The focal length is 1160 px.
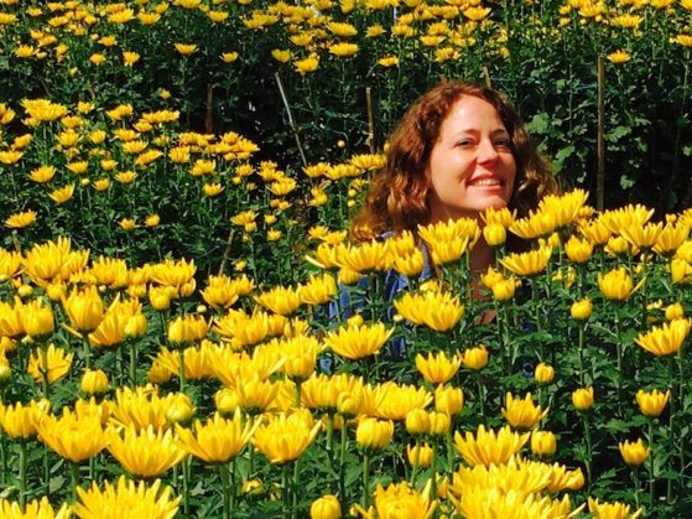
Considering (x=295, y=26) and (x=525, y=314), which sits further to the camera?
(x=295, y=26)

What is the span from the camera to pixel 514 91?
648cm

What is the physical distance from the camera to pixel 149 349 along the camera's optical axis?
130 inches

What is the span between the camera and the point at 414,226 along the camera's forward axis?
14.6 ft

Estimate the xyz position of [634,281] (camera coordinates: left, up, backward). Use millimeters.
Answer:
(-748, -58, -2993)

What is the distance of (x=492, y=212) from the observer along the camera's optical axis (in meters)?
3.02

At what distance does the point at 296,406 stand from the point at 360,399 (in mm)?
138

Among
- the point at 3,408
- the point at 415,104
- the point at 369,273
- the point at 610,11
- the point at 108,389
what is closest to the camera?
the point at 3,408

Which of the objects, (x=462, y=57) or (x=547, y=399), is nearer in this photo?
(x=547, y=399)

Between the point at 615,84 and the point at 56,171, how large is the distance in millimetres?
3055

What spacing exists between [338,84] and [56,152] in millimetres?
1789

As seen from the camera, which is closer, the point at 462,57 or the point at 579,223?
the point at 579,223

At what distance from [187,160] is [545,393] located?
3.64 metres

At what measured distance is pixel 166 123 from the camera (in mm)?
6750

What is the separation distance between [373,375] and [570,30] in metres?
4.50

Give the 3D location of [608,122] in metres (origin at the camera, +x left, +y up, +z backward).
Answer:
(-1.45, 0.76, -6.37)

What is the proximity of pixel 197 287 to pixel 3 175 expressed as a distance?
1.26 meters

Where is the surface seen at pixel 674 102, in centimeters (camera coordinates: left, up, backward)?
(-181, 87, -636)

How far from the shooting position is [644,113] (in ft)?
21.0

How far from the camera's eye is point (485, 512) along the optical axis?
4.65ft

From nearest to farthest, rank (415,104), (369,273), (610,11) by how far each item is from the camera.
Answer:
(369,273) < (415,104) < (610,11)

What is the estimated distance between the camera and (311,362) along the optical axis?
2.01m

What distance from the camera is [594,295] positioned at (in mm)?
2879
